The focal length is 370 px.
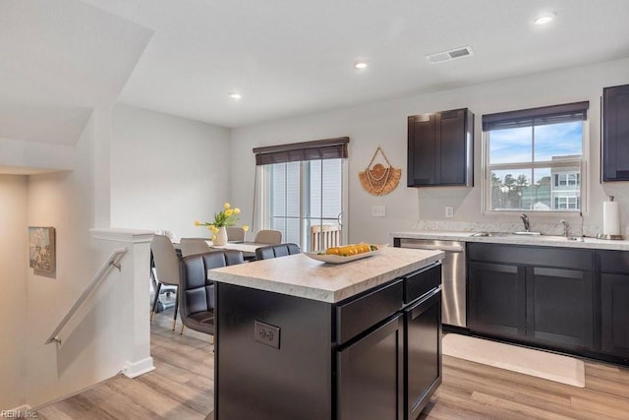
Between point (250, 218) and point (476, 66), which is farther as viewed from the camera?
point (250, 218)

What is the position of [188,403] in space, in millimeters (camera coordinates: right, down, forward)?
(-790, 1211, 2330)

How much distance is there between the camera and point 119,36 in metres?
2.80

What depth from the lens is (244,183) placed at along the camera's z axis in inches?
237

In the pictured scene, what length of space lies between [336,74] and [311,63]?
1.20 ft

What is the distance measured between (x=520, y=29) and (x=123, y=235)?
11.2 ft

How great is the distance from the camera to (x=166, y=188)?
522cm

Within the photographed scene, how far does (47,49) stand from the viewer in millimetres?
2650

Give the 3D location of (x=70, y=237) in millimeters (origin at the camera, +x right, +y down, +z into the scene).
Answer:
(-2415, 272, 3682)

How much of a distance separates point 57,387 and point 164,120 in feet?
11.2

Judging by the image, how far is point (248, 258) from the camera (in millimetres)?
3818

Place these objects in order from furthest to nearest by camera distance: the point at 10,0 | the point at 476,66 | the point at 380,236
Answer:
1. the point at 380,236
2. the point at 476,66
3. the point at 10,0

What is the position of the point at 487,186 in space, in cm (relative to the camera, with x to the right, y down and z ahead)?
(185, -25, 396)

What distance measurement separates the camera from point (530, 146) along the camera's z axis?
12.3ft

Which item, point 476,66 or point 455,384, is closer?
point 455,384

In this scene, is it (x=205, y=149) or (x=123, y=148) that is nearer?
(x=123, y=148)

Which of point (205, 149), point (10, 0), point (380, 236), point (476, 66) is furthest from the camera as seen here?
point (205, 149)

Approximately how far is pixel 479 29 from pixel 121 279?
338 centimetres

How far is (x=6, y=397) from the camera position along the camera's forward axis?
4.31m

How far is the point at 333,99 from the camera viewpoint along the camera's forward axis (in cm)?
457

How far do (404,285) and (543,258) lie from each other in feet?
6.34

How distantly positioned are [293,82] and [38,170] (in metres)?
2.68

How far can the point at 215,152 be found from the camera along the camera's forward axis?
5945 millimetres
